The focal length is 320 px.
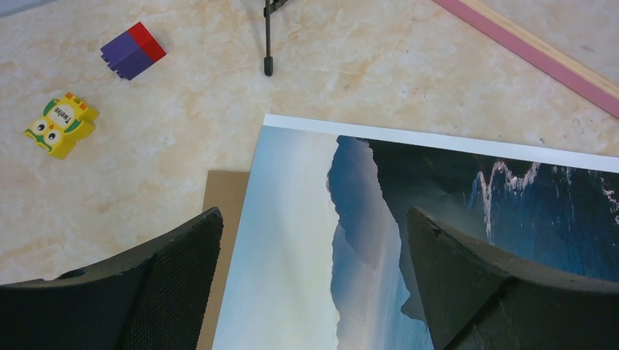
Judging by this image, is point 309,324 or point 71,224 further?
point 71,224

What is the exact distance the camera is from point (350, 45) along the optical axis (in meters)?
0.385

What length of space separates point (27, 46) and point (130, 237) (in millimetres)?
307

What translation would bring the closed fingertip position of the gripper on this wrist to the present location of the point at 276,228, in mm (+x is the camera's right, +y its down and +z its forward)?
(-40, 37, 181)

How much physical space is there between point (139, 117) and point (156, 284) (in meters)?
0.350

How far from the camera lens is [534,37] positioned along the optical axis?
13.88 inches

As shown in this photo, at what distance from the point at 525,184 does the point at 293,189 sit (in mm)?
244

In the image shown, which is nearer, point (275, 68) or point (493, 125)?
point (493, 125)

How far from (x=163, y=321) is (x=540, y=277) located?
0.322ft

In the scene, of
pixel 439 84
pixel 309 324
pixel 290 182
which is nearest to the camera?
pixel 309 324

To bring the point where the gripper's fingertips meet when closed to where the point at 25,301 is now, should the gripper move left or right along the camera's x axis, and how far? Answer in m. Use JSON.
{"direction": "left", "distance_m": 0.044}

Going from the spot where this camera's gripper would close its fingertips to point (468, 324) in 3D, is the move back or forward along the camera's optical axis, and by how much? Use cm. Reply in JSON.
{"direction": "back", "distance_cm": 5.9}

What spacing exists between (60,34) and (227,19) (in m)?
0.226

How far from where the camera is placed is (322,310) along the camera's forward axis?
309 millimetres

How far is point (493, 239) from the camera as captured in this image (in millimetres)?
315

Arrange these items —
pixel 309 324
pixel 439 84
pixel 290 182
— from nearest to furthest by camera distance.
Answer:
pixel 309 324
pixel 290 182
pixel 439 84

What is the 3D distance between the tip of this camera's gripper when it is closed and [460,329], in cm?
7.6

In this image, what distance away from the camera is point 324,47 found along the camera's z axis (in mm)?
387

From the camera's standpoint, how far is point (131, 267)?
78mm

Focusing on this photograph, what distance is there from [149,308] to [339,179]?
26.9 centimetres

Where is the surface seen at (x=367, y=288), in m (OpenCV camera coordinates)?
(0.052, 0.112, 0.311)

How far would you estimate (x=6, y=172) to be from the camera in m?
0.369

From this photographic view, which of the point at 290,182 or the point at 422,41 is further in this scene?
the point at 422,41

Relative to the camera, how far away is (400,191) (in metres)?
0.333

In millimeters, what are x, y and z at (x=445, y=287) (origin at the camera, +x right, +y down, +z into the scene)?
(44, 38, 105)

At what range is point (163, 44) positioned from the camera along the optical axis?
401mm

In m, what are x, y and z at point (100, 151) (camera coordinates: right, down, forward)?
(-0.253, -0.028, 0.369)
